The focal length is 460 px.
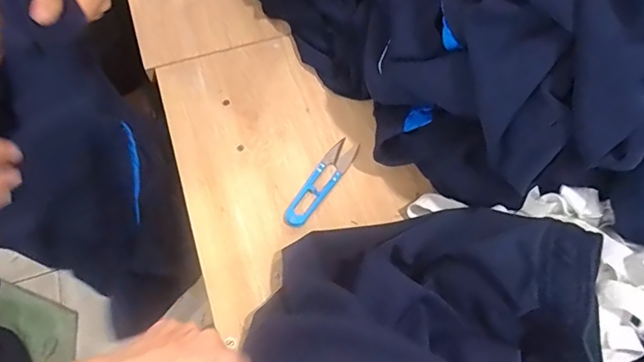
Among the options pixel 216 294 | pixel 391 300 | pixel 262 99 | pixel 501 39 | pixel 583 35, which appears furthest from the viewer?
pixel 262 99

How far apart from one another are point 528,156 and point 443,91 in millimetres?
93

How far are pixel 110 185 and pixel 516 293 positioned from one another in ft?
1.340

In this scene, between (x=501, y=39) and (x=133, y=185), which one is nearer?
(x=501, y=39)

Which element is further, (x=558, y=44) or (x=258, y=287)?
(x=258, y=287)

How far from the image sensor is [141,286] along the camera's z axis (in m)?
0.574

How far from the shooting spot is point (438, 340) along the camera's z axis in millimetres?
389

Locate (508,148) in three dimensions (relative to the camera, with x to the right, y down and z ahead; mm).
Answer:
(149, -26, 369)

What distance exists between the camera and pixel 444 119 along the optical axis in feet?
1.420

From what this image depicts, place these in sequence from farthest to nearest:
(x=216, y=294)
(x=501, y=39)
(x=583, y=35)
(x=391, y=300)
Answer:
(x=216, y=294) > (x=391, y=300) > (x=501, y=39) > (x=583, y=35)

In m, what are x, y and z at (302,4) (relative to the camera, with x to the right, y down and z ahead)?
(-0.023, -0.211, 0.551)

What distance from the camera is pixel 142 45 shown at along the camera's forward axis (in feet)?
1.910

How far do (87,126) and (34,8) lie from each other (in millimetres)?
104

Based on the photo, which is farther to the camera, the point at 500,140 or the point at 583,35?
the point at 500,140

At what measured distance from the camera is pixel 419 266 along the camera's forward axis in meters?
0.438

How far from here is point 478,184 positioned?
437 mm

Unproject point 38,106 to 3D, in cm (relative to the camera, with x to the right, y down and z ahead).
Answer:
(-22.7, -6.0, 37.1)

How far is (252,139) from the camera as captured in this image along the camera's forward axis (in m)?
0.528

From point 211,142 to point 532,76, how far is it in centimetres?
33.3

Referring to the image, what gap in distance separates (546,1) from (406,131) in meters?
0.170

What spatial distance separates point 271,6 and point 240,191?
0.254 meters

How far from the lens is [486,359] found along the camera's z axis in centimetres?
36.4

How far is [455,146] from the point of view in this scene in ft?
1.406
